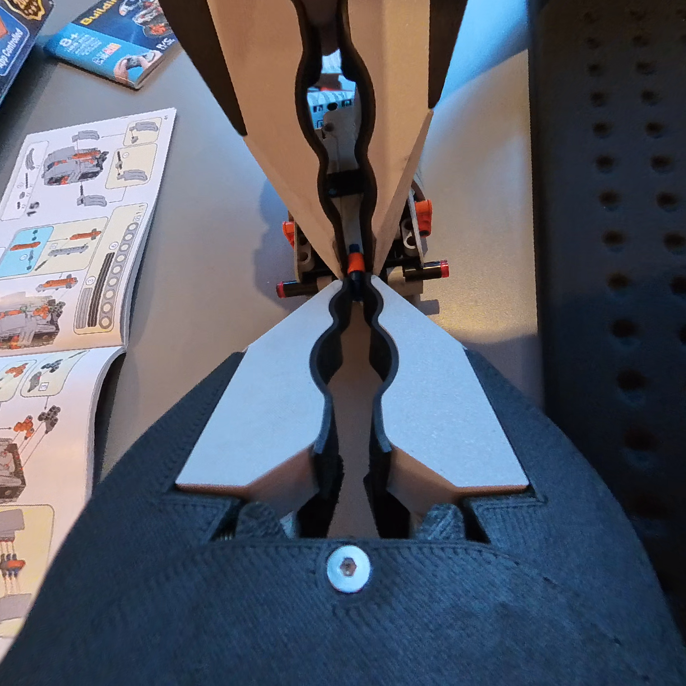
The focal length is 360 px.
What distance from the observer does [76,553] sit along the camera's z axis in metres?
0.061

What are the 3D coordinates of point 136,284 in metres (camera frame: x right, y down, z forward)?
(-0.123, -0.037, 0.223)

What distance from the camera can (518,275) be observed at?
0.178m

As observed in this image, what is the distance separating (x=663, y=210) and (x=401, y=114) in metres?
0.131

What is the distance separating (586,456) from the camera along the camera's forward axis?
0.134 m

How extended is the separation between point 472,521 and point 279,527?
0.104 feet

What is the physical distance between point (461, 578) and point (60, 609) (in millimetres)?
55

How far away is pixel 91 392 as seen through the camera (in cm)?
18.9

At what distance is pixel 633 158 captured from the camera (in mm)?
161

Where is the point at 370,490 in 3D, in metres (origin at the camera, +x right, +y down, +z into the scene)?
(0.013, 0.062, 0.161)

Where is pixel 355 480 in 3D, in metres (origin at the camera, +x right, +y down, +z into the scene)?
(0.006, 0.060, 0.166)

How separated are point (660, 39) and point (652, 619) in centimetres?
27.2

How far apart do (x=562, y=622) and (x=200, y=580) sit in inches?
1.85

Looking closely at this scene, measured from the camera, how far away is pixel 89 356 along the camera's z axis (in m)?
0.203

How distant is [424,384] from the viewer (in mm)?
86

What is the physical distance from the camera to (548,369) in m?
0.156

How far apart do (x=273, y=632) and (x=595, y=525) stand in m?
0.051

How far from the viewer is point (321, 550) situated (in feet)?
0.179
